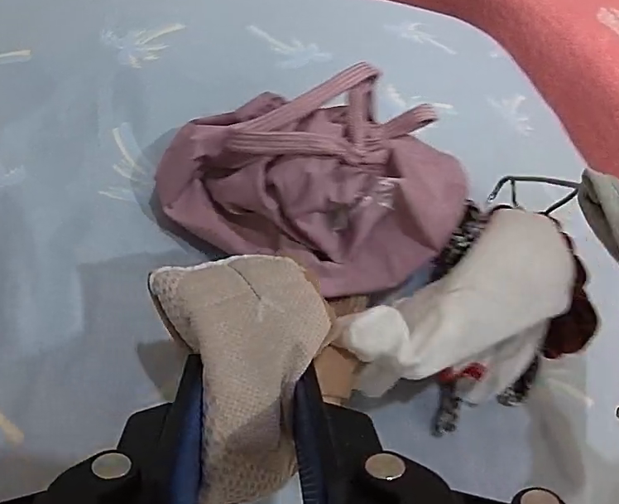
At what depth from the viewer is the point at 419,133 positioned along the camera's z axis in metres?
0.282

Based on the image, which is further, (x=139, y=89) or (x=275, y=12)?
(x=275, y=12)

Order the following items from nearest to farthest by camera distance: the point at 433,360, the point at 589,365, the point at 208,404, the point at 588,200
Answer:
1. the point at 208,404
2. the point at 433,360
3. the point at 588,200
4. the point at 589,365

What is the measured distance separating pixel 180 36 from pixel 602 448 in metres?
0.315

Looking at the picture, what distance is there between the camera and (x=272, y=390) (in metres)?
0.107

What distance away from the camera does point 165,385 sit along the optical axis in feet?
0.539

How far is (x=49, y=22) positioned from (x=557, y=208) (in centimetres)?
32.5

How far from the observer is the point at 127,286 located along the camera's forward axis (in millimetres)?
179

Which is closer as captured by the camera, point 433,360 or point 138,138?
point 433,360

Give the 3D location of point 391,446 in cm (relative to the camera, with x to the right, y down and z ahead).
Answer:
(3.1, 7.2, 17.8)

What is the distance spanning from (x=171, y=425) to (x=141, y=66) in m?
0.211

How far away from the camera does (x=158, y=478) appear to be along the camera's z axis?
7.5 centimetres

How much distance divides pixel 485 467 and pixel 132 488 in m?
0.159

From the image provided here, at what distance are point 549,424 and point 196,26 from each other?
0.285m

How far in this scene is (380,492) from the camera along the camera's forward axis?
7.4cm

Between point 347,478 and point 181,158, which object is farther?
point 181,158

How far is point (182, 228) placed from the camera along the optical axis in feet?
0.610

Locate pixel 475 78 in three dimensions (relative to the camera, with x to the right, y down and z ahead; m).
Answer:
(0.124, -0.125, 0.345)

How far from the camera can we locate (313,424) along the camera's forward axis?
0.092 metres

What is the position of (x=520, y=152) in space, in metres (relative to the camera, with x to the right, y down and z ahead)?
(0.140, -0.063, 0.311)

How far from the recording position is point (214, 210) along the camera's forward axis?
0.588 ft

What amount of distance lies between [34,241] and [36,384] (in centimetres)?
5.7

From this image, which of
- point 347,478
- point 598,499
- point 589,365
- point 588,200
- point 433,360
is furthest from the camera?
point 589,365
